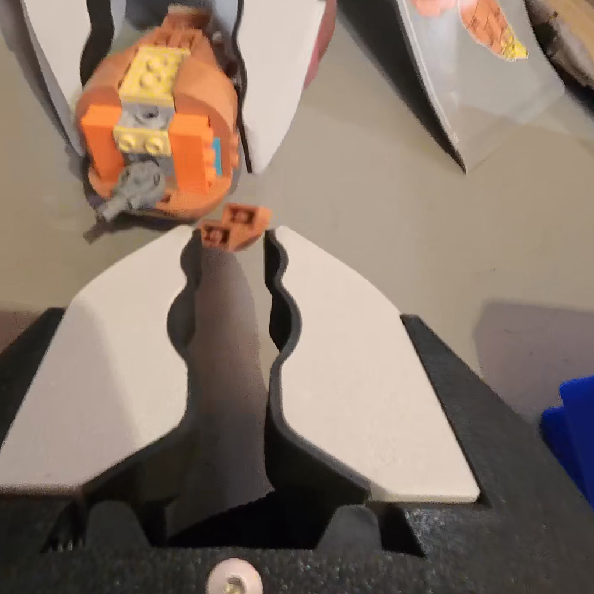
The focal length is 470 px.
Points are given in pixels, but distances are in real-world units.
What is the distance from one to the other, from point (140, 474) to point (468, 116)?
0.243 m

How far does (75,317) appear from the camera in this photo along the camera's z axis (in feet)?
0.287

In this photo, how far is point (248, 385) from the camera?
0.532 feet

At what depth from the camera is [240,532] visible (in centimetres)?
14.7

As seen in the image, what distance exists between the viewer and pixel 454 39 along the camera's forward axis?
0.806 feet

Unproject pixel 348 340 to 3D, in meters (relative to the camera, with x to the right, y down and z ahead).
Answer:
(0.009, 0.008, 0.092)

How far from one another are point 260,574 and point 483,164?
0.245 meters

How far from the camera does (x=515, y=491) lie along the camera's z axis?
0.071 metres

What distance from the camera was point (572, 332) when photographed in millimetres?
242

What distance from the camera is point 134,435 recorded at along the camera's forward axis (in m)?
0.069

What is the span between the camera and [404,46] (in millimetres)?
260

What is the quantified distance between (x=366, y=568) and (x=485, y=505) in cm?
2.2

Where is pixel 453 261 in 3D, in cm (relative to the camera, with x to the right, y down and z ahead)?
(6.9, -1.7, 22.3)

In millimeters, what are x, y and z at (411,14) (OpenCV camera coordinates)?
(52, -134, 221)

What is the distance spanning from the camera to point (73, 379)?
7.6cm
